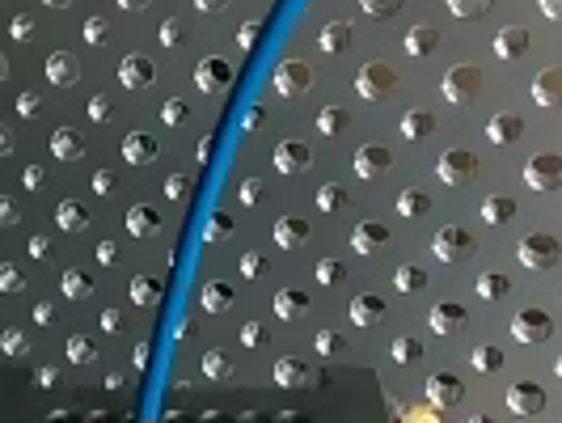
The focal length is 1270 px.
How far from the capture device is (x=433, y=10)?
0.301 m

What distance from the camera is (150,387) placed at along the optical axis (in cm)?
13.6

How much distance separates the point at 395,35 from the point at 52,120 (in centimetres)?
9.1

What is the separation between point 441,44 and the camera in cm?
30.3

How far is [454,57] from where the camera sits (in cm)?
30.4

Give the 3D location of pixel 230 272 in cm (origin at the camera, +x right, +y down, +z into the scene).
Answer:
(-1.3, 1.6, 33.5)

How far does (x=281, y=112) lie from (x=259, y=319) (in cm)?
5.7

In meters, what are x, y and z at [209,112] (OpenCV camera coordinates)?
(-0.018, -0.025, 0.320)

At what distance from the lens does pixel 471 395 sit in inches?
13.08

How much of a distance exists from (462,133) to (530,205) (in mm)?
24

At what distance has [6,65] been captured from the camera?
33.0 cm

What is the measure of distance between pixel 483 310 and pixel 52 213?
11.6cm

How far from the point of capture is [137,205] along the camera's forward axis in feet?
1.093

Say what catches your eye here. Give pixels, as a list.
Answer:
- blue cable (242, 99)

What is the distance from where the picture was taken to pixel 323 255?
1.074 ft
